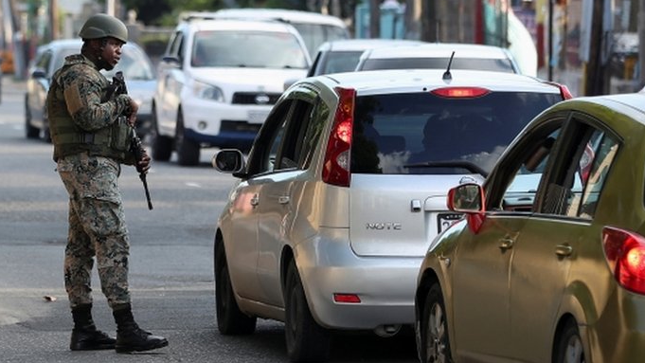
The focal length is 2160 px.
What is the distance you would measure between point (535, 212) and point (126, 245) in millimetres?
3857

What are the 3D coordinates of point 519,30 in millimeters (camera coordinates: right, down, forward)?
(3422, -2616, 37397)

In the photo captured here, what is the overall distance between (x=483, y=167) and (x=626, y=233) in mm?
3628

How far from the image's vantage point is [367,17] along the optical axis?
175 ft

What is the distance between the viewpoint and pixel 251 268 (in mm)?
11897

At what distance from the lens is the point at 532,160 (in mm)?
8622

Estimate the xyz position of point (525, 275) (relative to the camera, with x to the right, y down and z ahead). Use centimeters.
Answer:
(76, 35, 804)

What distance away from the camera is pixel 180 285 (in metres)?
15.3

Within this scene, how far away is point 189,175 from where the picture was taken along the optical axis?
26.9m

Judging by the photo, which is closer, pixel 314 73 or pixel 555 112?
pixel 555 112

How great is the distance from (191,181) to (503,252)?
694 inches

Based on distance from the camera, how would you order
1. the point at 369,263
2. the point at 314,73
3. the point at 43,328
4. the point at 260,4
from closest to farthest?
1. the point at 369,263
2. the point at 43,328
3. the point at 314,73
4. the point at 260,4

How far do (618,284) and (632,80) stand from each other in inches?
876

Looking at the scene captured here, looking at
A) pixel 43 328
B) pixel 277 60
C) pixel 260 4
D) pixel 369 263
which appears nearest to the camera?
pixel 369 263

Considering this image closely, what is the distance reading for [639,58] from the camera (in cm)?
2545

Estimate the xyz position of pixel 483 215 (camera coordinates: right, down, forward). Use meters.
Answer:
(0.65, 0.14, 8.75)

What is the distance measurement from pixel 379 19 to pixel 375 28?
135 centimetres

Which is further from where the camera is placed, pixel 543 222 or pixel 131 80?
pixel 131 80

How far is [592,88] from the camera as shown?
26.4 meters

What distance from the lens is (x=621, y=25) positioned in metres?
33.8

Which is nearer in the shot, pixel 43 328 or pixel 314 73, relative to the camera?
pixel 43 328

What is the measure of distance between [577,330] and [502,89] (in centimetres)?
378

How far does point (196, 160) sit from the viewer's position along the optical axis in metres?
28.9
